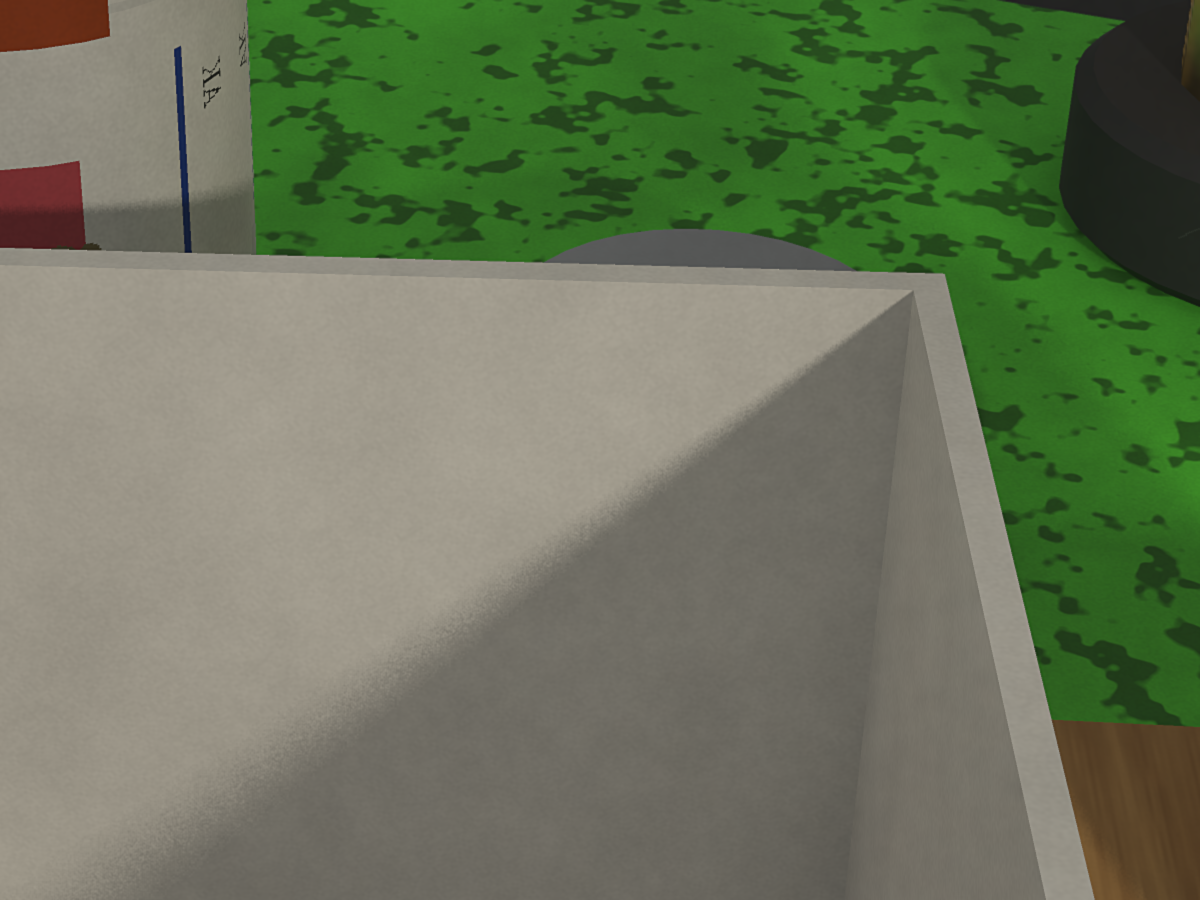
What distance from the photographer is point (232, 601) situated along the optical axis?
1.253ft

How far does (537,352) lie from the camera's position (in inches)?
14.18

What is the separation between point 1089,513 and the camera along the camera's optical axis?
52.9 cm

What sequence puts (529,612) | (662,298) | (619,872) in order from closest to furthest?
1. (662,298)
2. (529,612)
3. (619,872)

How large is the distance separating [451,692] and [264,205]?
0.844 feet

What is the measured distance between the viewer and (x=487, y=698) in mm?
392

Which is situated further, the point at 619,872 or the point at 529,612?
the point at 619,872

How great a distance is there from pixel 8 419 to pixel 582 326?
0.079m

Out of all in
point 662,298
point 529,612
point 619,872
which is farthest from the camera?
point 619,872

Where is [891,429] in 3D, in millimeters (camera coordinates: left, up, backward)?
(-40, 3, -367)

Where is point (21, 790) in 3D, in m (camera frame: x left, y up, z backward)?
(0.086, -0.051, -0.400)

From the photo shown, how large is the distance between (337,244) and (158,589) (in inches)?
9.41

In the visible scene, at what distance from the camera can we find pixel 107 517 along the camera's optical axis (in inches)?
14.72

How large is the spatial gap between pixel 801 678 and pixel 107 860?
0.109 m

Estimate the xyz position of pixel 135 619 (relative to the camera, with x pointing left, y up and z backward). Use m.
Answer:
(0.066, -0.024, -0.383)

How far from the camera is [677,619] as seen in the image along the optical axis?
15.13 inches

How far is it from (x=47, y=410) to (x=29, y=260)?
0.022 metres

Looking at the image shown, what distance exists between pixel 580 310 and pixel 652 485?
2.9 centimetres

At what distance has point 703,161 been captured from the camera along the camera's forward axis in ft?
2.139

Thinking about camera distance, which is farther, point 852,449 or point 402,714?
point 402,714

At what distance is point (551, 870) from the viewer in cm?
41.0

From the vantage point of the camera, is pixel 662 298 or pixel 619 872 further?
pixel 619 872

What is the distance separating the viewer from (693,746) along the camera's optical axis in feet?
1.302
